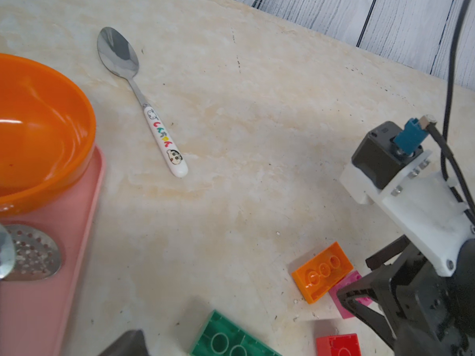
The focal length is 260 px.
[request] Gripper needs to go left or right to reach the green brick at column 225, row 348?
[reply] Left
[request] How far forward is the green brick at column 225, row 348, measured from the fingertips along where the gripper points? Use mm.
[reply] 60 millimeters
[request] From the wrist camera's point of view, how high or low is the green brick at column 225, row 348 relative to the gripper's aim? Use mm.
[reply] 95 millimeters down
